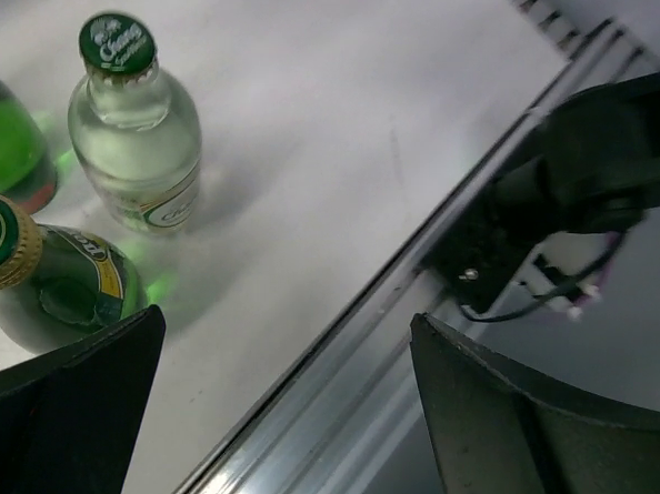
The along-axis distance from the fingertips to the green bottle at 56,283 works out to 1.8 cm.
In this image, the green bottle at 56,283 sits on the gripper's left.
